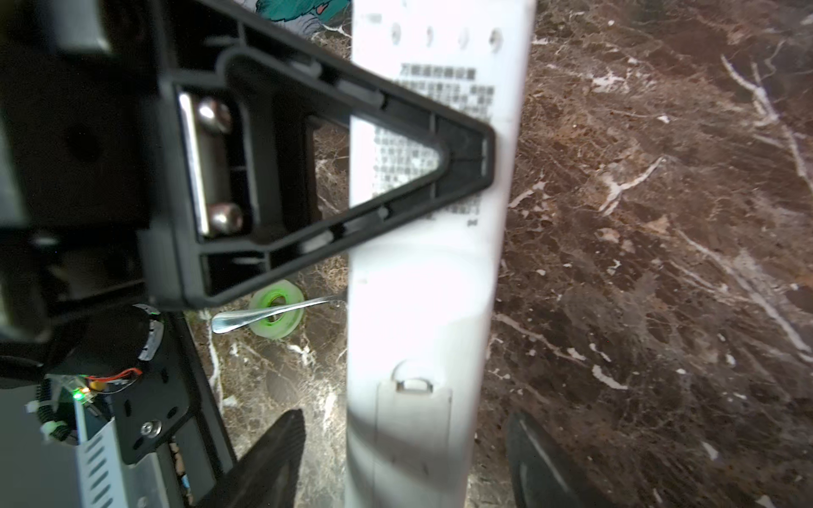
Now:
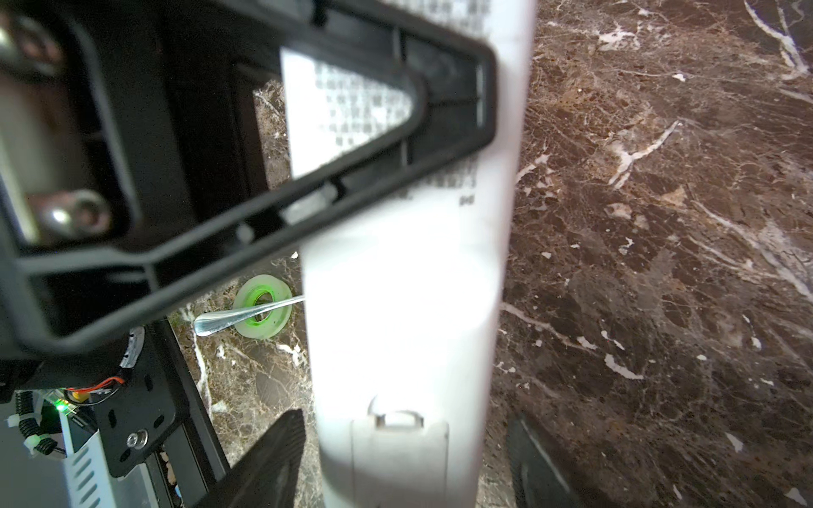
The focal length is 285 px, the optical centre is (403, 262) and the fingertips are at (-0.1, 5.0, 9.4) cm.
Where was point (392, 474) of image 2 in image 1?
[406, 430]
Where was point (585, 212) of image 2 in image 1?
[577, 235]
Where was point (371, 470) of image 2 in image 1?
[390, 427]
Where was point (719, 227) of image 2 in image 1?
[697, 254]
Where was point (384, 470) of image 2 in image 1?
[400, 427]
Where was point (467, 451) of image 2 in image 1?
[465, 415]
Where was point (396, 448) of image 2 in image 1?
[411, 408]
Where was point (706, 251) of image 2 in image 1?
[686, 275]
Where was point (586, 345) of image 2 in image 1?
[576, 356]
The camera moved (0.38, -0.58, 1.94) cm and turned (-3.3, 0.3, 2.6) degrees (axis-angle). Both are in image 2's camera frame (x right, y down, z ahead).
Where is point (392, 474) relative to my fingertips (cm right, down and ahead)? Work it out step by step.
In image 1: (406, 430)
Lens distortion: small
Without the rotation = (406, 430) rotated by (3.3, -0.3, -2.6) degrees = (411, 408)
Disparity in y = 408 - 474 = -66 px
Pixels from centre = 408 - 262 = 146 px
Depth = (focal length · move down - pixels from centre · move ahead) / disparity = (285 · (-0.58) - 146 · 1.94) / (-66) = (-165.3 - 283.24) / (-66) = -448.54 / (-66) = 6.8 cm
Right of the camera ≈ -0.3 cm
Down from the camera ≈ 4.7 cm
Offset = (right, down, depth) - fingertips = (-0.3, 4.7, 6.8) - (-0.1, 5.0, 9.4) = (-0.2, -0.3, -2.6) cm
Between the fingers? maybe
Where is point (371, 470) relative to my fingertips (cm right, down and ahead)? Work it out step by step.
In image 1: (390, 427)
Lens distortion: small
Without the rotation = (390, 427) rotated by (3.3, -0.3, -2.6) degrees = (396, 406)
Disparity in y = 406 - 470 = -64 px
Pixels from centre = 406 - 262 = 144 px
Depth = (focal length · move down - pixels from centre · move ahead) / disparity = (285 · (-0.58) - 144 · 1.94) / (-64) = (-165.3 - 279.36) / (-64) = -444.66 / (-64) = 6.9 cm
Right of the camera ≈ -0.8 cm
Down from the camera ≈ 4.7 cm
Offset = (right, down, depth) - fingertips = (-0.8, 4.7, 6.9) - (-0.1, 5.0, 9.4) = (-0.7, -0.3, -2.5) cm
Between the fingers? maybe
